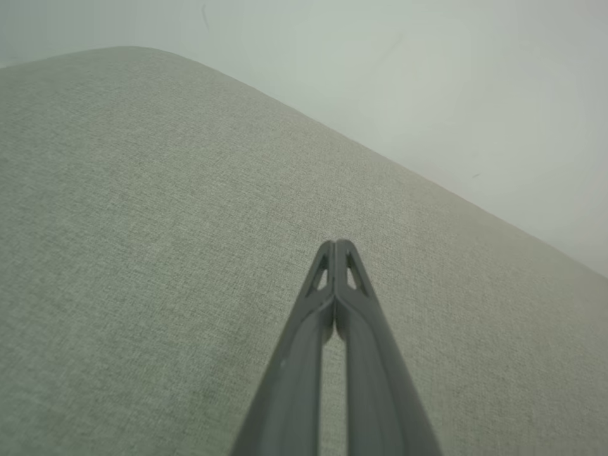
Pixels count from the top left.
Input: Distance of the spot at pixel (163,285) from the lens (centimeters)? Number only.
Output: 17.8
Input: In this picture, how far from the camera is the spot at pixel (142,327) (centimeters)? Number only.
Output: 16.1
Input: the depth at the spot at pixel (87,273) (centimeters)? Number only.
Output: 16.9
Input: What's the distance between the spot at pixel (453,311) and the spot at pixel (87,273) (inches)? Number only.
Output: 9.9
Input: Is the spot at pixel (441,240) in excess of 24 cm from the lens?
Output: yes
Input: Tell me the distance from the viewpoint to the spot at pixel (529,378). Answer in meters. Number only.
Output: 0.220
